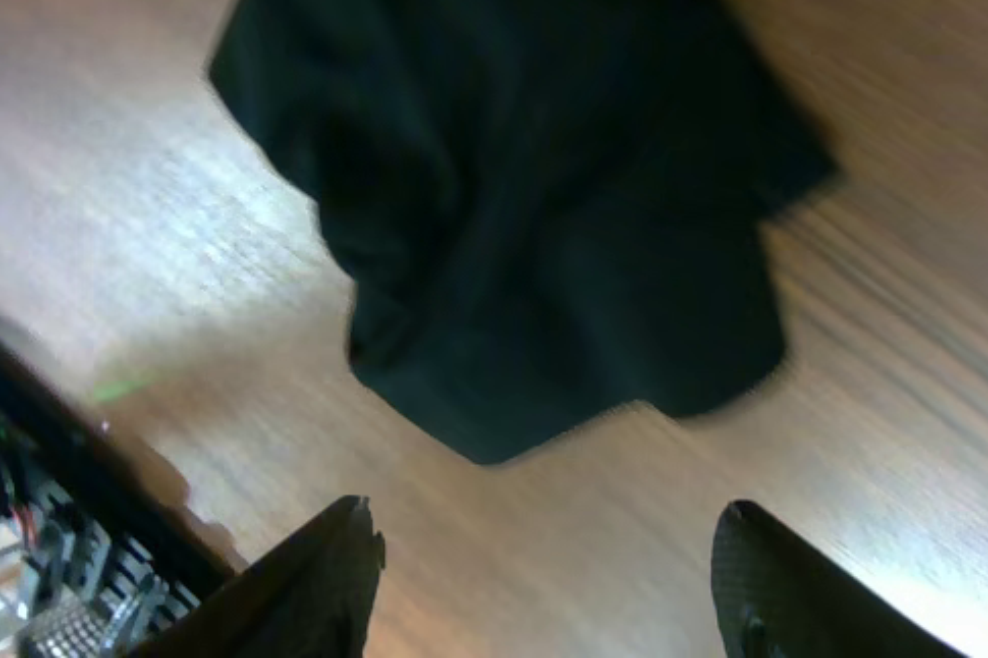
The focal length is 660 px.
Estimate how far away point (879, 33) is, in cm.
20.3
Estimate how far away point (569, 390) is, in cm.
25.8
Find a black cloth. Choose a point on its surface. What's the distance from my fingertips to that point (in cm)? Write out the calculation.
Where the fingertips would meet: pixel (542, 531), depth ~ 9.5 cm
Black cloth: pixel (498, 84), depth ~ 24.1 cm
Ahead = object depth - fingertip depth = 24.1 - 9.5 = 14.6 cm
Right of the fingertips ~ -1.7 cm
Down from the fingertips ~ -10.9 cm
Straight-line distance = sqrt(ahead**2 + right**2 + down**2) = sqrt(14.6**2 + (-1.7)**2 + (-10.9)**2) = 18.3 cm
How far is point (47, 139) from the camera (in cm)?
36.2
